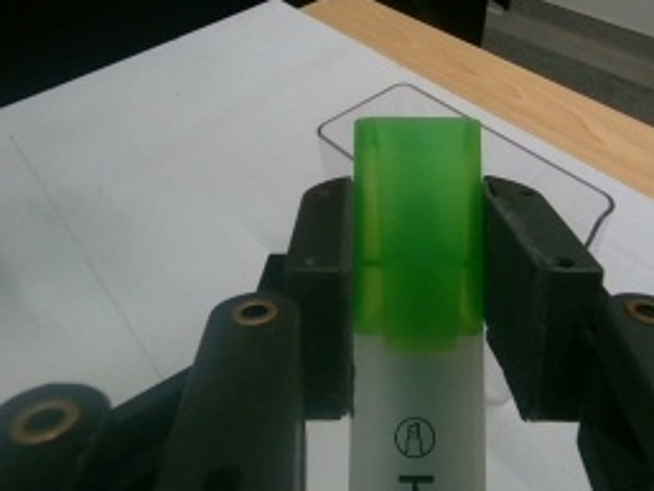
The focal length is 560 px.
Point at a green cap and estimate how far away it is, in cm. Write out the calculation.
Location: (416, 151)
Edges: (418, 118), (418, 347)
Span in the image = 347 - 118 = 229 px
Physical span ≈ 3.5 cm
Distance from the camera = focal length * physical span / span in the image = 560 * 3.5 / 229 = 8.6 cm
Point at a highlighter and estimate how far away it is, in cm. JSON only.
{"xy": [418, 326], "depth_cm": 8.4}
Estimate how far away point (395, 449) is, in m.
0.082
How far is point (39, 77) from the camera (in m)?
0.950
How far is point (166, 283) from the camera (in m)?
0.335
